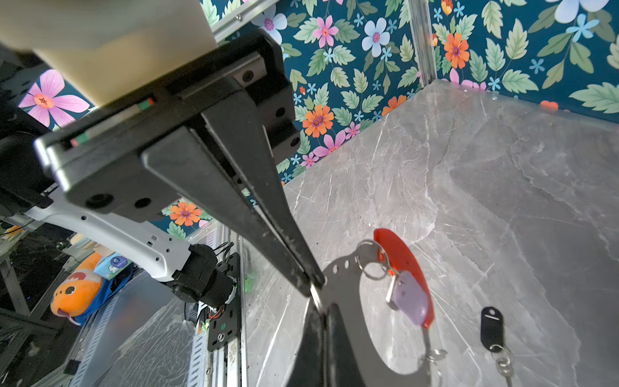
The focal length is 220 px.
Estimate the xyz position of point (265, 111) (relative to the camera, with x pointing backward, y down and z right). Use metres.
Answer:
(-0.123, -0.042, -0.023)

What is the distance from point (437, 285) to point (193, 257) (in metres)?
0.430

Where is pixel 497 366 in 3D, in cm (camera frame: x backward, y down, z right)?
(-24.5, 18.5, 21.3)

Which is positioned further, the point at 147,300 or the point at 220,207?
the point at 147,300

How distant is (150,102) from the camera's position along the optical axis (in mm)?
92

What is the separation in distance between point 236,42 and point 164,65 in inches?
1.27

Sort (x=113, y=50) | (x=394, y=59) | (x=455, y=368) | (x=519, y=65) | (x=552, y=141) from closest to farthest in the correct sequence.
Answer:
(x=113, y=50) → (x=455, y=368) → (x=552, y=141) → (x=519, y=65) → (x=394, y=59)

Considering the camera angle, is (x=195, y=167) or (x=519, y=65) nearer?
(x=195, y=167)

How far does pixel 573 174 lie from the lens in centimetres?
31.6

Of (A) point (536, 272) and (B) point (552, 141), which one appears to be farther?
(B) point (552, 141)

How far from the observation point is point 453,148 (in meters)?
0.461

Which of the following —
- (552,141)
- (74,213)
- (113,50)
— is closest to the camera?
(113,50)

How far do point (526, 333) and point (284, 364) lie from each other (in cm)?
33.5

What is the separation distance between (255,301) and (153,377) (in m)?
0.250

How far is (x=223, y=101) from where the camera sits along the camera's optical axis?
3.53 inches

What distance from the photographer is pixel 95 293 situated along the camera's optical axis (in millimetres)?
733

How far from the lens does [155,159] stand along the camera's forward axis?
0.084m

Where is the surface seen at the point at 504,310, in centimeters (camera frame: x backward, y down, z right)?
(-26.9, 13.8, 24.5)

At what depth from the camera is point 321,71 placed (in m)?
0.632

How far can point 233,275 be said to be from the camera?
1.784 ft

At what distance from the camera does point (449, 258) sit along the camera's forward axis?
33.8 cm

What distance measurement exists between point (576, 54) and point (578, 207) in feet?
0.854

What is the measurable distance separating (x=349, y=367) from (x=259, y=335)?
0.424 metres
